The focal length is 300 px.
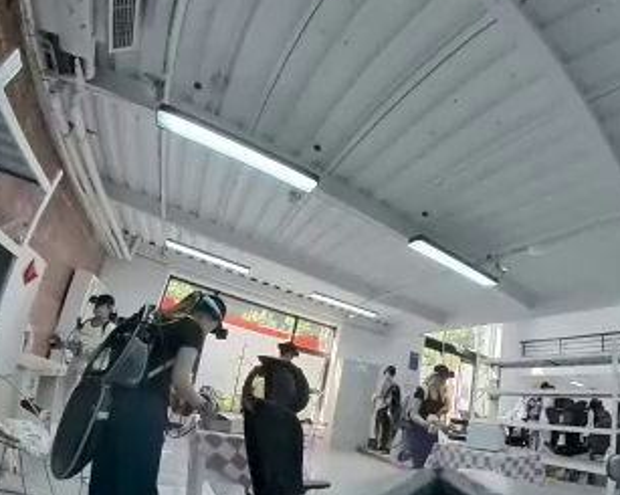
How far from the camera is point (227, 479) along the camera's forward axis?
138.4 centimetres

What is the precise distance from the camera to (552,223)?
2.280 metres

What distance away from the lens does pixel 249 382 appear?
3.252 ft

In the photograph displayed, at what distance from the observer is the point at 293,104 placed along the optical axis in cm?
232.6

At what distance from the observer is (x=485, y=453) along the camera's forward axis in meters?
1.733

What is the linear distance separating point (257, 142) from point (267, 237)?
71.48 inches

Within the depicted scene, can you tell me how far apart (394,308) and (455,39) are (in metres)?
3.962

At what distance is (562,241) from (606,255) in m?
0.637

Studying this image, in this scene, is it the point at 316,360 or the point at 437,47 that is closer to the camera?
the point at 437,47

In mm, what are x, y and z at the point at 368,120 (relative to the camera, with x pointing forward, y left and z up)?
(2214, -371, 927)

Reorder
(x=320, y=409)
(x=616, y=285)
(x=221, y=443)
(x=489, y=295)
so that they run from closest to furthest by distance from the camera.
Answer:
(x=221, y=443), (x=616, y=285), (x=489, y=295), (x=320, y=409)

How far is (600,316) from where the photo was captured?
12.368 feet

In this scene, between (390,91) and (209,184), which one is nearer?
(390,91)

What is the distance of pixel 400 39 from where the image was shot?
5.360 ft

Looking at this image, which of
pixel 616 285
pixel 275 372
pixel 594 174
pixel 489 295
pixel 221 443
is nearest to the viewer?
pixel 275 372

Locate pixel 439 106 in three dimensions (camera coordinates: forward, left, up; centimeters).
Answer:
(189.2, -77.3, 97.7)

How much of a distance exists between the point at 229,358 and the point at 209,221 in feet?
7.896

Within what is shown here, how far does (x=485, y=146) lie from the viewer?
6.520 feet

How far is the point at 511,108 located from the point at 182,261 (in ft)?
17.475

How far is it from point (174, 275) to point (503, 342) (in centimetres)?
585.8

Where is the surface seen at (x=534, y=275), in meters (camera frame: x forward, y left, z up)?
(3.070, -2.702, -0.240)

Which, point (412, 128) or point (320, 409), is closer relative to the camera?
point (412, 128)

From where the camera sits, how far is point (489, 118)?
5.867ft
